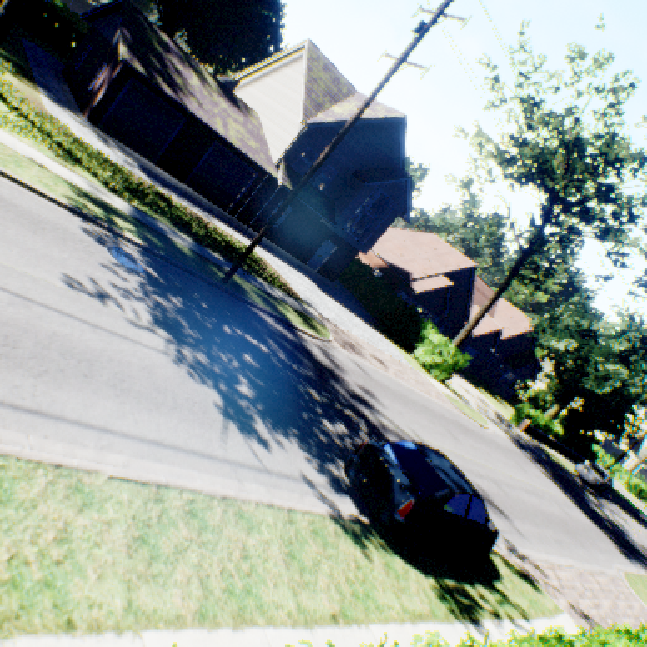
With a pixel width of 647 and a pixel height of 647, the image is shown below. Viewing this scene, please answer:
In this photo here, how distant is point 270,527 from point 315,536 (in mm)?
1086

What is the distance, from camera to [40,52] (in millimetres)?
31627

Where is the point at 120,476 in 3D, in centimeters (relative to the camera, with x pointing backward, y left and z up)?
(-678, 260, -192)

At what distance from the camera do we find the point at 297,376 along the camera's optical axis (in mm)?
15524

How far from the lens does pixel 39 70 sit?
26018 millimetres

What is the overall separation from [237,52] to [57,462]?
67326 millimetres

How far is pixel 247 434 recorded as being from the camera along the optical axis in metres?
10.5

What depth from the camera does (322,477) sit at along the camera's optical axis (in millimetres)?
11356

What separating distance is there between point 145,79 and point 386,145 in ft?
51.7

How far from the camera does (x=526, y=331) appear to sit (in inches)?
2038

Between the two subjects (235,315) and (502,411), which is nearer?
(235,315)

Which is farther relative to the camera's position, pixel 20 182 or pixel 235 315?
pixel 235 315

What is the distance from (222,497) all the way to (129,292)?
570cm

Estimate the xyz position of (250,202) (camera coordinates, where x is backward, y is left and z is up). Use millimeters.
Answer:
(-31314, 4428, 7345)

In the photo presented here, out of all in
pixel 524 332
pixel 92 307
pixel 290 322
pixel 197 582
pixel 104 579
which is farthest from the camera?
pixel 524 332

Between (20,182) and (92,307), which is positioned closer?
(92,307)

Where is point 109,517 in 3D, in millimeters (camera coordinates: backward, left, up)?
(-6118, 2468, -2199)

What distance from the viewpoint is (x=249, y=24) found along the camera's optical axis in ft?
191

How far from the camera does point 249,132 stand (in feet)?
99.1

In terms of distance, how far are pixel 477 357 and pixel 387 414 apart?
35.1m

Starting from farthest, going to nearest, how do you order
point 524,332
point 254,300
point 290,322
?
point 524,332, point 290,322, point 254,300

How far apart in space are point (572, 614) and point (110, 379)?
1402cm

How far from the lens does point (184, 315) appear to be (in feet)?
42.5
